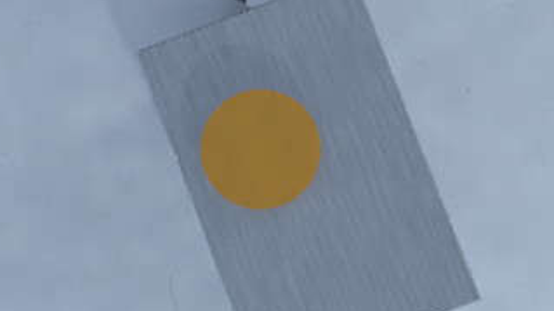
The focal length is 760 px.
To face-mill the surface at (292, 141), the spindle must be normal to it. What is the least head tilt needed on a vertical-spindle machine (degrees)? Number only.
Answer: 0
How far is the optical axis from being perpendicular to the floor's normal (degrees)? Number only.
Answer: 87
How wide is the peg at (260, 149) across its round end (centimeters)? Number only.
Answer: 3.6
